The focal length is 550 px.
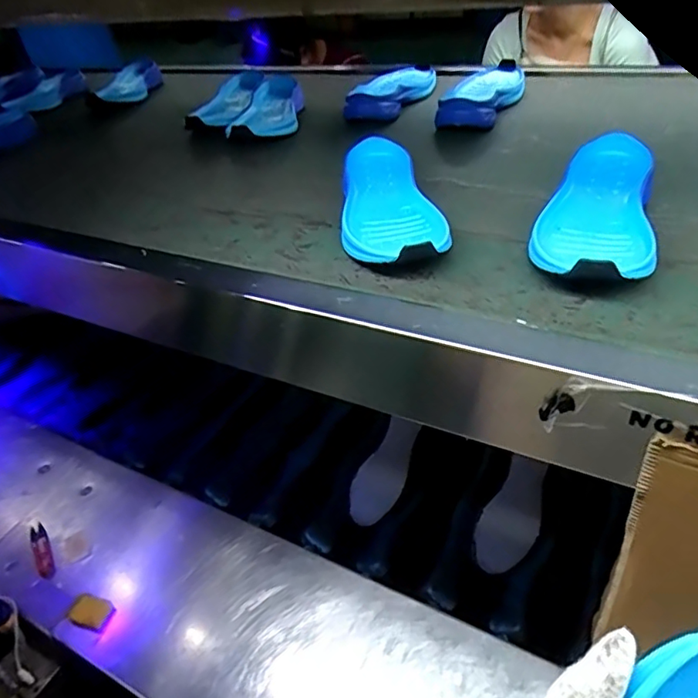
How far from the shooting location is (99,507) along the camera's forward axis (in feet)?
2.877

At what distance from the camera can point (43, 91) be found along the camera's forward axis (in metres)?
1.223

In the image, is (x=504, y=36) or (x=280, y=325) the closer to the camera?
(x=280, y=325)

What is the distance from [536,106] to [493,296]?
0.508 meters

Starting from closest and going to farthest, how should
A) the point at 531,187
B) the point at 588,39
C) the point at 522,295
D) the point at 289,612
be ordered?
1. the point at 522,295
2. the point at 531,187
3. the point at 289,612
4. the point at 588,39

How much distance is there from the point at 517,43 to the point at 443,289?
111.7cm

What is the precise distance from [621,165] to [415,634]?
1.858ft

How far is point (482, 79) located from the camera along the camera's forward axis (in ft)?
2.874

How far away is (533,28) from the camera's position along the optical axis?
4.129 feet

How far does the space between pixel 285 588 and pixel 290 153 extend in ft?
2.103

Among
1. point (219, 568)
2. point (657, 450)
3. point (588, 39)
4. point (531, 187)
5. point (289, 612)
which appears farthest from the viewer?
point (588, 39)

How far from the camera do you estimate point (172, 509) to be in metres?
0.856

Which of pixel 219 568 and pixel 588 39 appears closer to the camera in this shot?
pixel 219 568

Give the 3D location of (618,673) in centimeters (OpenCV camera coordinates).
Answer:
(12.3, 14.8, 25.0)

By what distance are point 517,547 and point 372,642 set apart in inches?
9.48

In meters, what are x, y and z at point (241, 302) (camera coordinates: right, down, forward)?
(-0.105, -0.045, 0.530)

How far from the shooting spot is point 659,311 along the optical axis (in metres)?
0.403

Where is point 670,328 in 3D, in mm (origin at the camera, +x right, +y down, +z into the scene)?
(227, -14, 388)

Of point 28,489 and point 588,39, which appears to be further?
point 588,39

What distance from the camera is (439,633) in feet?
2.120

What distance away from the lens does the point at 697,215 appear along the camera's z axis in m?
0.508

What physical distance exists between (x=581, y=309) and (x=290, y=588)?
52.3 centimetres

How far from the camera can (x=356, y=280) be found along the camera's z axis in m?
0.487
